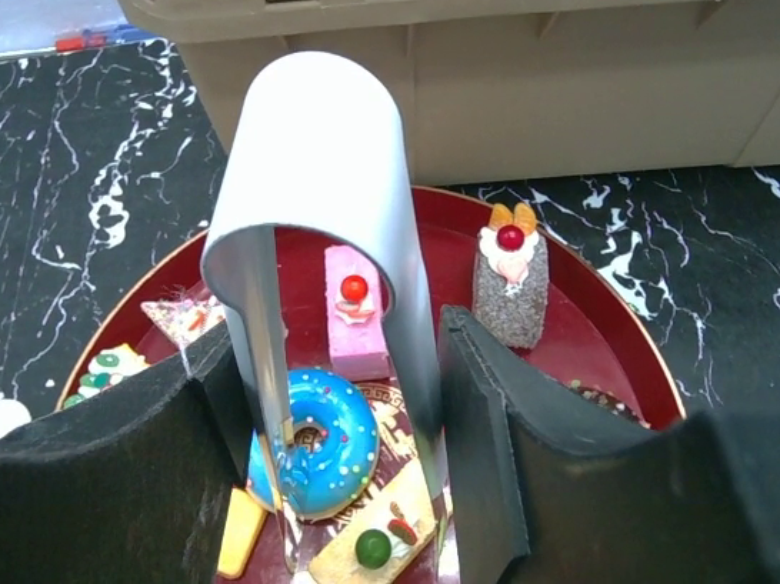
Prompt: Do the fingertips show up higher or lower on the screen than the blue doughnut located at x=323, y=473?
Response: The fingertips are higher in the 2D image.

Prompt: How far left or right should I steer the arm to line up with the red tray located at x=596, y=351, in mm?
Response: It's 124 millimetres right.

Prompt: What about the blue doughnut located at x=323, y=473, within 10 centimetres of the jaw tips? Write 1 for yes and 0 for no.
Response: 0

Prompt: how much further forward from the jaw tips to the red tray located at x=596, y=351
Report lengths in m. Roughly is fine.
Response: 0.08 metres more.

